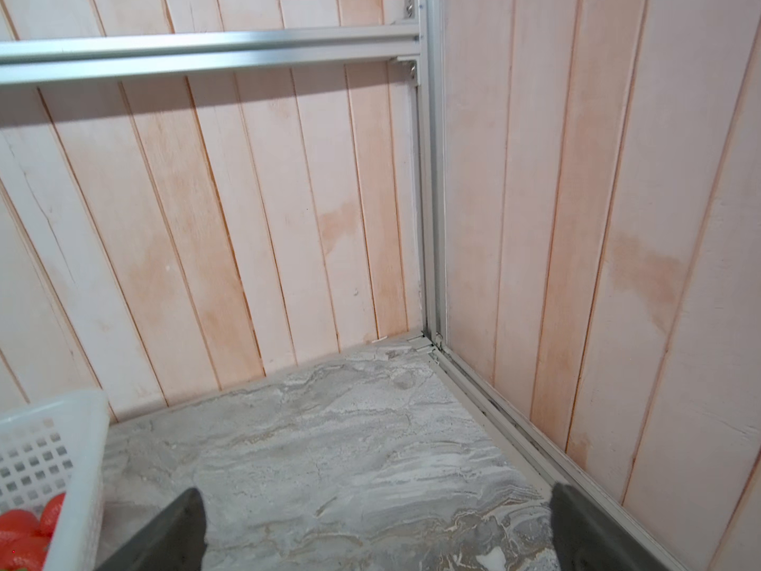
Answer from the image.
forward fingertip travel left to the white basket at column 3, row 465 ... 16cm
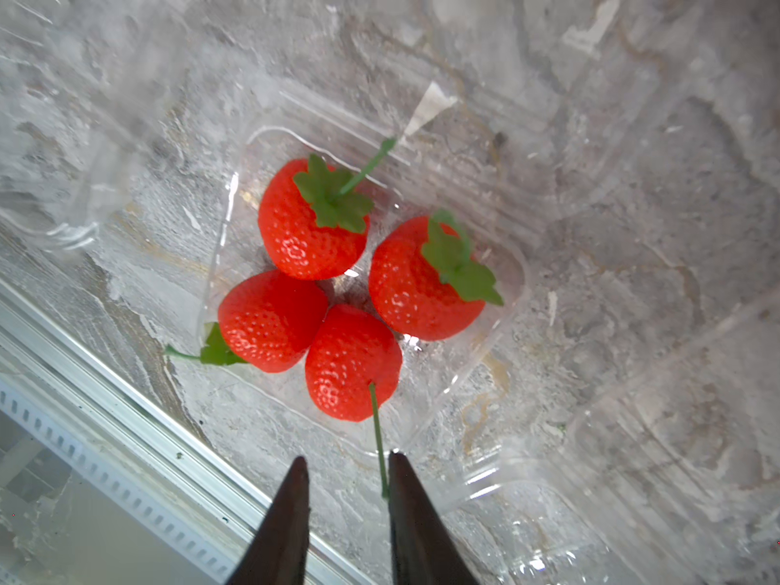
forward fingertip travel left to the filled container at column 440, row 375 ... 6cm
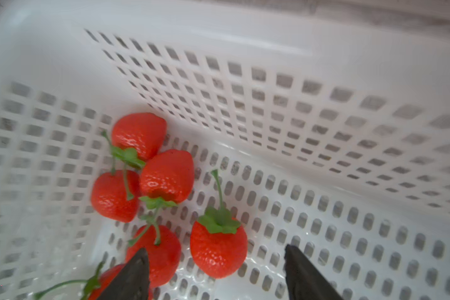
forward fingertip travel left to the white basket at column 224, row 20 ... 3cm
